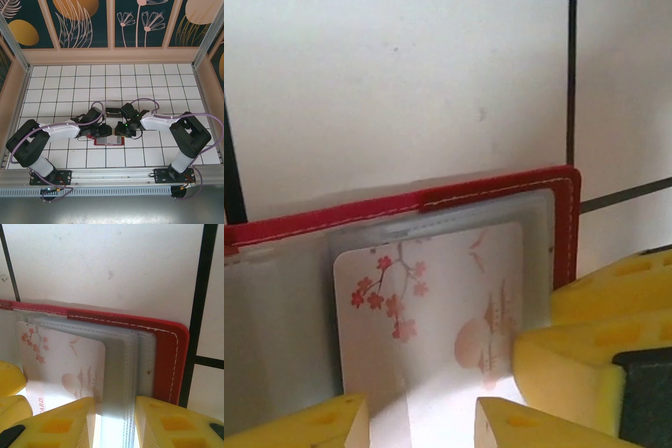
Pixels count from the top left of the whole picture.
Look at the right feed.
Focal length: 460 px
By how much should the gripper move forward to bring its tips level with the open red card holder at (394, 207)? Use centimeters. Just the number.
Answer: 3.0
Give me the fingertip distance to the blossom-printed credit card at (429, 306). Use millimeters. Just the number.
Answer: 25
